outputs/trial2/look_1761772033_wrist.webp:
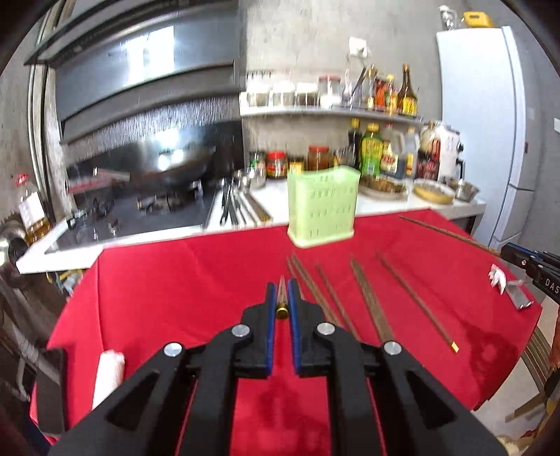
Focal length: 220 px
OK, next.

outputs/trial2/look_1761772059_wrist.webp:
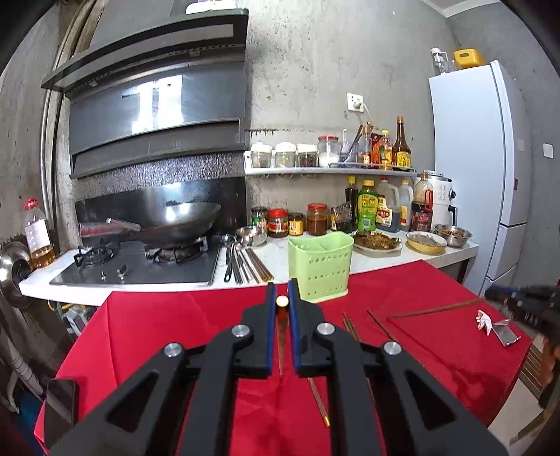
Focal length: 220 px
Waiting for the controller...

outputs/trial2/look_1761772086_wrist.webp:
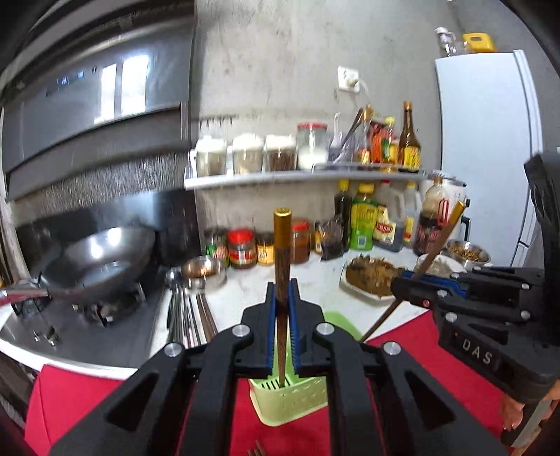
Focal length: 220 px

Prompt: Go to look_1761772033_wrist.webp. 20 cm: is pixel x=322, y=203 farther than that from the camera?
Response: Yes.

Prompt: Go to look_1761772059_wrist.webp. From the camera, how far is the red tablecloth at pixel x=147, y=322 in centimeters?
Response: 38 cm from the camera.

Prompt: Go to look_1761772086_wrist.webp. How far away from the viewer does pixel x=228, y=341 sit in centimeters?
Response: It's about 7 cm away.

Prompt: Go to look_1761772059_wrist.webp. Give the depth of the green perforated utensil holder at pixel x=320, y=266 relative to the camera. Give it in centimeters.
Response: 45 cm from the camera.

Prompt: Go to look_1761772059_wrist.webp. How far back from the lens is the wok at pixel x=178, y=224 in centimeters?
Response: Its depth is about 56 cm.

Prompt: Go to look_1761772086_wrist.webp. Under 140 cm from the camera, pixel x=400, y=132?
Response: Yes.

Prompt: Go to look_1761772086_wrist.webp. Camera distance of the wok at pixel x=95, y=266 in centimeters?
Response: Roughly 47 cm.

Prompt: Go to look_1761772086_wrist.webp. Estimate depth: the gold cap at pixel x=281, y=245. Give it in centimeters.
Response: I'd say 9 cm.

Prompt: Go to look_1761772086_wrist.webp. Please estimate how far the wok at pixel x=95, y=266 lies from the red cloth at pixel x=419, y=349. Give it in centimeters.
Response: The distance is about 86 cm.

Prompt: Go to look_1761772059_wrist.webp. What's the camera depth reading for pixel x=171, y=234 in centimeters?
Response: About 57 cm.

